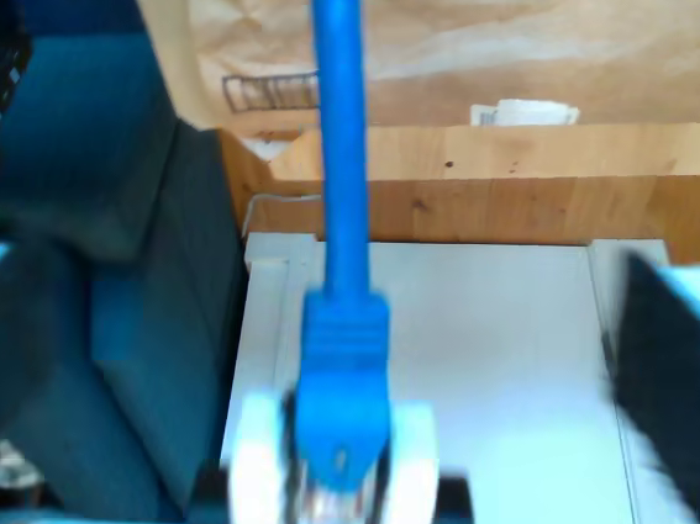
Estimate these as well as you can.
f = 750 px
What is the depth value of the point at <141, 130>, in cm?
Roughly 117.0 cm

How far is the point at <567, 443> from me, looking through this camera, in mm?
Roughly 1584 mm

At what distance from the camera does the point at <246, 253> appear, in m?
Roughly 1.929 m

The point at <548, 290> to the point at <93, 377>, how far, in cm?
Roughly 115.0 cm

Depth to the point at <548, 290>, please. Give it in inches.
Roughly 73.9 in

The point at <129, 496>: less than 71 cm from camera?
No

